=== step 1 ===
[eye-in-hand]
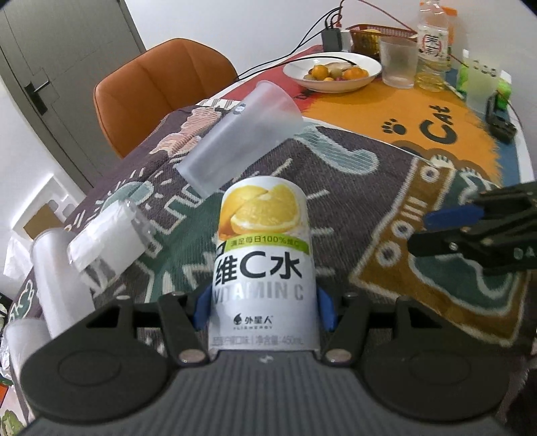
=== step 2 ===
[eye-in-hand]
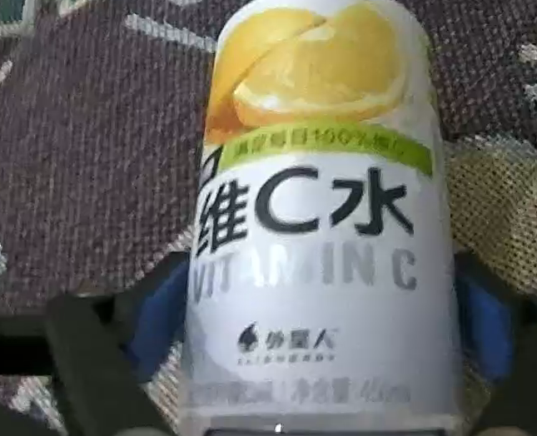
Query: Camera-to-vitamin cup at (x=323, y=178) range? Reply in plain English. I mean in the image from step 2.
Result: The camera is separated from the vitamin cup at (x=323, y=178) by 12.0 cm.
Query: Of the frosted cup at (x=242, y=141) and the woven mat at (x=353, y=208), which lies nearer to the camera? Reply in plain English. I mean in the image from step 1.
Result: In the comparison between the frosted cup at (x=242, y=141) and the woven mat at (x=353, y=208), the closer to the camera is the woven mat.
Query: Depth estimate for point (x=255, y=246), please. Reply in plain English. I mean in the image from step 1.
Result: Looking through the camera, point (x=255, y=246) is about 12.1 cm away.
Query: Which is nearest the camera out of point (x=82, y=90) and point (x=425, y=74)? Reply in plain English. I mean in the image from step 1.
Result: Looking at point (x=82, y=90) and point (x=425, y=74), the camera sits closer to point (x=425, y=74).
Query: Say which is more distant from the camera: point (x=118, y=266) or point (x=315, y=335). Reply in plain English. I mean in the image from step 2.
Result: Of point (x=118, y=266) and point (x=315, y=335), the more remote from the camera is point (x=118, y=266).
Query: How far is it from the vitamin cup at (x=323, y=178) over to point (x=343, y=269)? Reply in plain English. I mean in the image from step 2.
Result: A straight line from the vitamin cup at (x=323, y=178) to point (x=343, y=269) would be 1.9 cm long.
